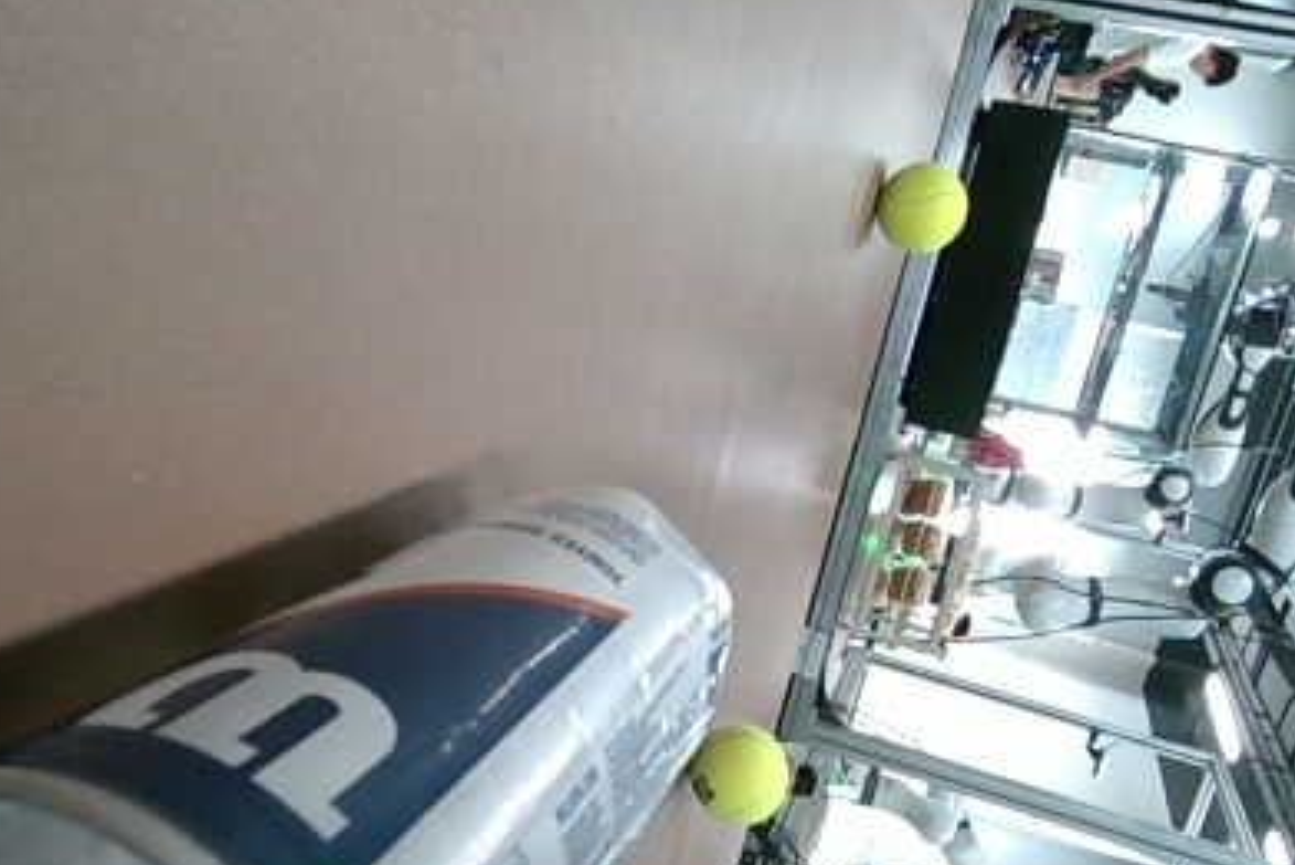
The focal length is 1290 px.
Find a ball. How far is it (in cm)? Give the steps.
Location: (922, 207)
Edge pixels: (920, 164), (920, 250)
Size in the image = 250 - 164 = 86 px
Real size: about 6.4 cm
Depth = focal length * real size / size in the image = 1290 * 6.4 / 86 = 96.0 cm
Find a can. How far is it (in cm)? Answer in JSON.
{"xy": [356, 813], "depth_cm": 15.0}
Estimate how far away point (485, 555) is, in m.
0.228
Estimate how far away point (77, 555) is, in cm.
17.8
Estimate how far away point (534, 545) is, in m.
0.240
